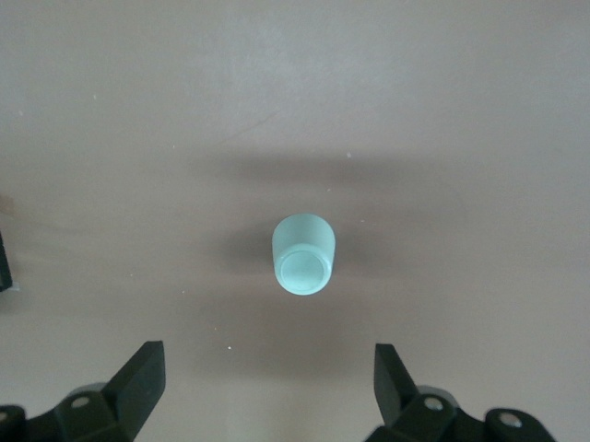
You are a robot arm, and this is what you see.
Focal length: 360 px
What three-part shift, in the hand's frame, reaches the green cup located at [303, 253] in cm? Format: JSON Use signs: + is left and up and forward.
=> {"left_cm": -1.9, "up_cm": 0.8, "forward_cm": 18.4}
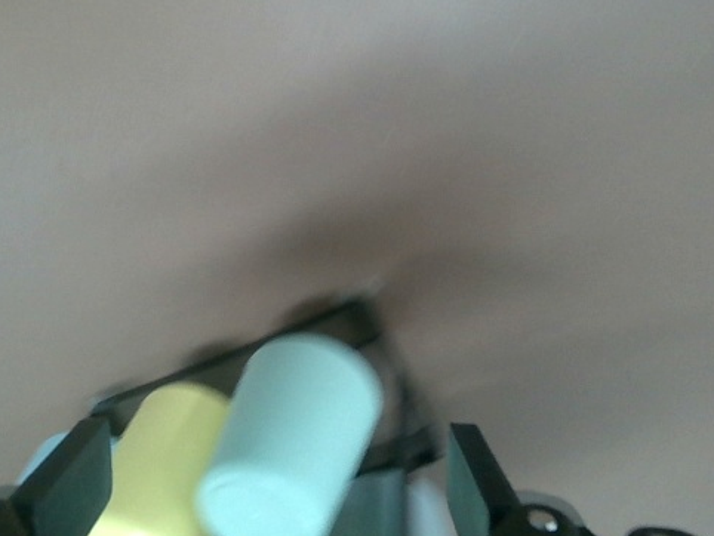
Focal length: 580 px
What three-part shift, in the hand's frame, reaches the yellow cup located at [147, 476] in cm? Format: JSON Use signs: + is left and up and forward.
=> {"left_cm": 7.1, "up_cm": -7.1, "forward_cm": 10.1}
